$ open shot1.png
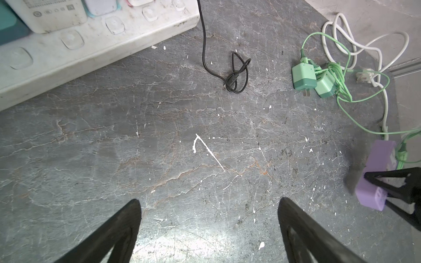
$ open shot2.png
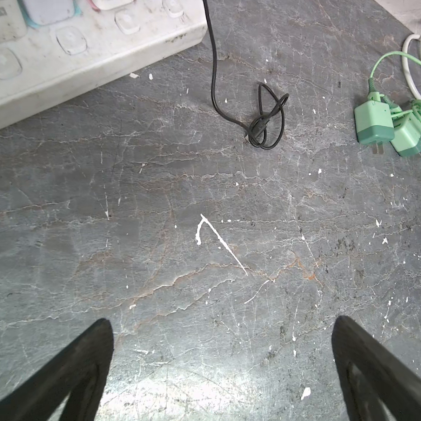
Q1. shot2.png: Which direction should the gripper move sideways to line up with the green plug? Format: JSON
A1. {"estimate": "right"}

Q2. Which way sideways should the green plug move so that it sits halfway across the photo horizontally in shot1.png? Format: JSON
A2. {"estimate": "left"}

